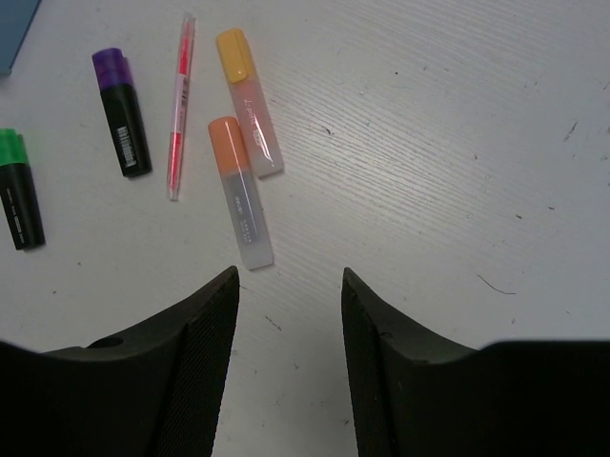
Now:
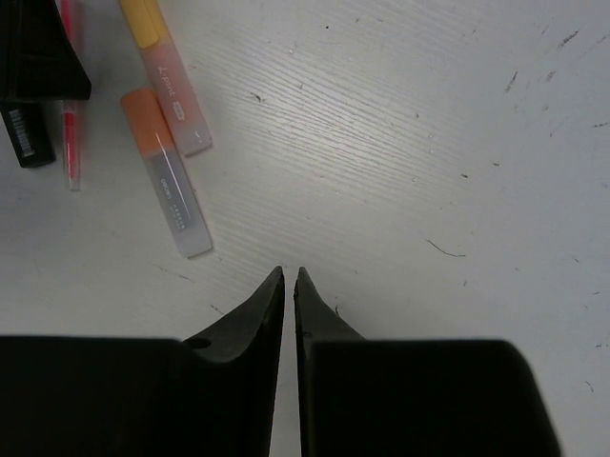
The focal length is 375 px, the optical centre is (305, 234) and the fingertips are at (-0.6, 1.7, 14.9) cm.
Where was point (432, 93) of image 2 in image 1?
[491, 138]
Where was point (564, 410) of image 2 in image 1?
out of view
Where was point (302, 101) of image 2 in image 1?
[368, 137]
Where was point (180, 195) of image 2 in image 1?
[250, 212]
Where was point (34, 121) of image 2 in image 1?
[139, 137]
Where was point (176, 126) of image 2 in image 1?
[253, 151]
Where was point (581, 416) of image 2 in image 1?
out of view
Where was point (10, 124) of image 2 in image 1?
[117, 139]
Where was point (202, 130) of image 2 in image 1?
[276, 156]
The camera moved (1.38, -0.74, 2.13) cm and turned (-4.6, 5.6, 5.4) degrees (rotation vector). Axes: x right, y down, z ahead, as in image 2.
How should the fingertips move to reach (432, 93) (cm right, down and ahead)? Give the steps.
Same point in image 1: (491, 138)
Lens distortion: small
With the camera's turn undone = (491, 138) rotated by (4.6, -5.6, -5.4) degrees = (440, 95)
Disparity in x = 440 - 432 = 8 px, too small to triangulate
Depth by eye ≈ 25.0 cm
Right of the camera ≈ 8.6 cm
Down from the camera ≈ -9.5 cm
From the fingertips = (right, down, depth) - fingertips = (8.6, -9.5, 25.0) - (-0.6, 1.7, 14.9) = (9.2, -11.2, 10.1) cm
Would closing now pinch that exact spot? no
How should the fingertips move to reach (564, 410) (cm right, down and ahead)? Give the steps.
Same point in image 1: out of view, so can't triangulate
Depth by eye ≈ 25.9 cm
Right of the camera ≈ 18.2 cm
Down from the camera ≈ 12.4 cm
From the fingertips = (right, down, depth) - fingertips = (18.2, 12.4, 25.9) - (-0.6, 1.7, 14.9) = (18.8, 10.7, 11.0) cm
Would closing now pinch that exact spot? no
